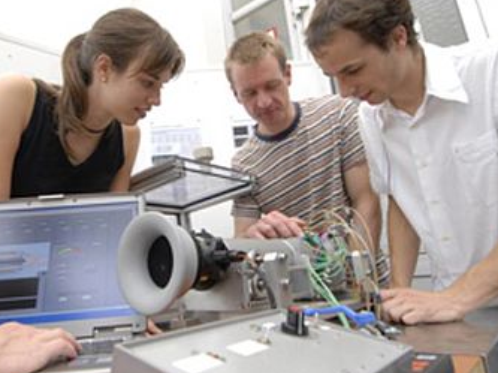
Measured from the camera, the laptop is 696 mm away.
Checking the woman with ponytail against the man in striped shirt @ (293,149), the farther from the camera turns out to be the man in striped shirt.
